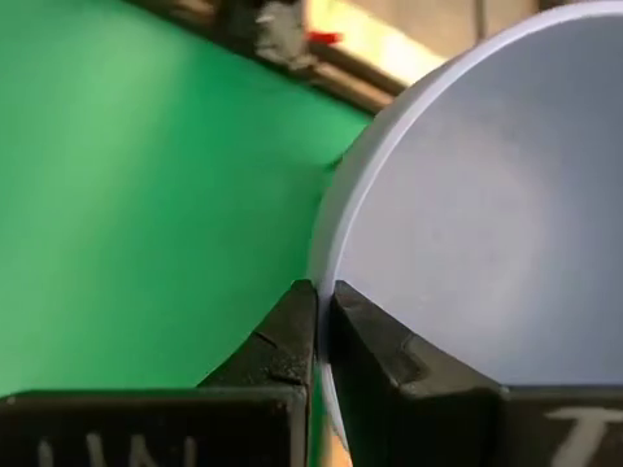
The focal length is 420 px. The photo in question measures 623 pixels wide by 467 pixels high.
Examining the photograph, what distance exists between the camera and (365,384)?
74 mm

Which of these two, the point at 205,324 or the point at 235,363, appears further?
the point at 205,324

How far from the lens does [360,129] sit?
1.684 ft

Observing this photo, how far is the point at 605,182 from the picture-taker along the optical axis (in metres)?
0.155

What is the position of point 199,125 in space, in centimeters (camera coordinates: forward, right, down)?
(40.7, -11.0, -10.5)

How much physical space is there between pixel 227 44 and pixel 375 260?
1.274 feet

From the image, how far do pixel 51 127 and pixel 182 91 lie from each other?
12.5 centimetres

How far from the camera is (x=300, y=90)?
48.4cm

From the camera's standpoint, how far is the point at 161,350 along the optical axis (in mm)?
329

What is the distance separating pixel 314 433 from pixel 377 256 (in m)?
0.288

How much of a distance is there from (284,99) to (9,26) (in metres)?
0.260

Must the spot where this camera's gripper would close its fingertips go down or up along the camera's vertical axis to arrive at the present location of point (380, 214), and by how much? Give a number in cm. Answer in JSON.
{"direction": "up", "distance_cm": 2.5}

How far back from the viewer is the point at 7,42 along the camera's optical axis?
0.339 meters

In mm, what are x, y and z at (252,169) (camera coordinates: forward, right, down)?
(422, -60, -64)

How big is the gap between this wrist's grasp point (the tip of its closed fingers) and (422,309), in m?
0.056

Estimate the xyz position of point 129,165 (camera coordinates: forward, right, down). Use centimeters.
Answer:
(36.1, -15.9, -5.9)

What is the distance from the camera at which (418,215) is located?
14.2 cm

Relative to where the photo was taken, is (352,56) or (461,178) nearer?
(461,178)

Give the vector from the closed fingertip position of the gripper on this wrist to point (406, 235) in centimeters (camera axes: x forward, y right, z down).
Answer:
(3.3, 2.7, -1.8)

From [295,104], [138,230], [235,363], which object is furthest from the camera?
[295,104]

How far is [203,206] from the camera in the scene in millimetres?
383

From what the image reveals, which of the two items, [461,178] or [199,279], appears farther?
[199,279]

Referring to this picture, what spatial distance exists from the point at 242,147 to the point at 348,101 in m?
0.165

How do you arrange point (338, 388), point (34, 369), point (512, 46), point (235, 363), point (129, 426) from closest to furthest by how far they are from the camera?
point (129, 426)
point (235, 363)
point (338, 388)
point (512, 46)
point (34, 369)

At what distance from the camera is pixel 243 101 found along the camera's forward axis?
0.440m

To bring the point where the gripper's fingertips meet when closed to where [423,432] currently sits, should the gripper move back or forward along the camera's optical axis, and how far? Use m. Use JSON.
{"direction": "back", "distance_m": 0.056}

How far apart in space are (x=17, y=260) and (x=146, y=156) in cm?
13.3
